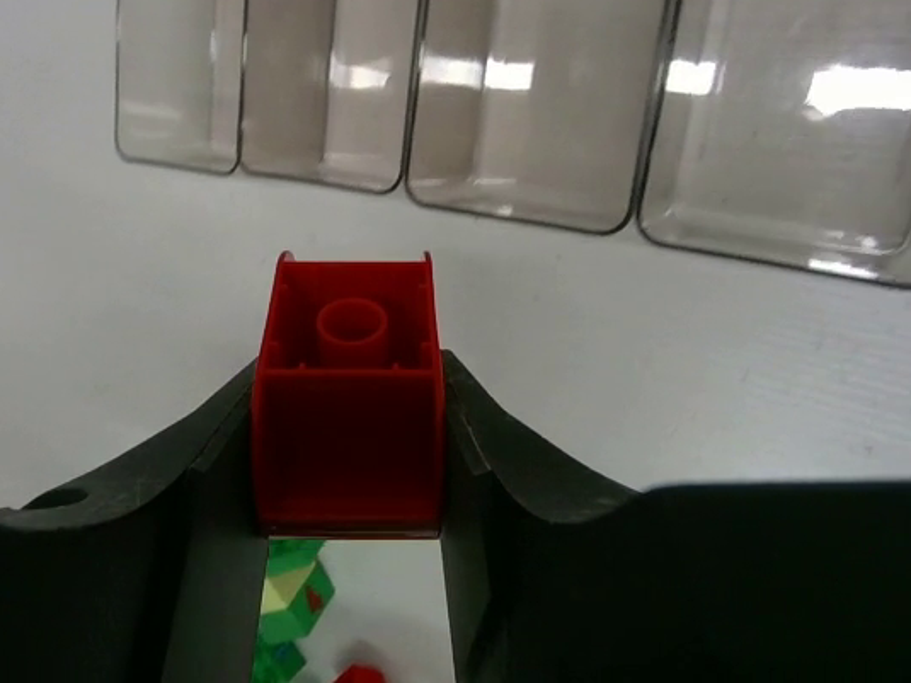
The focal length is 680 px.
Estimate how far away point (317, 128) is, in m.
0.324
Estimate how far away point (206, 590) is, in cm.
8.2
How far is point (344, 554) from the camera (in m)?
0.357
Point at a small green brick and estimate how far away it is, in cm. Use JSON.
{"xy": [288, 554], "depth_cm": 33.0}
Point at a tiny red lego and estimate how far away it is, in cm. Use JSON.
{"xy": [349, 419], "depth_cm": 11.4}
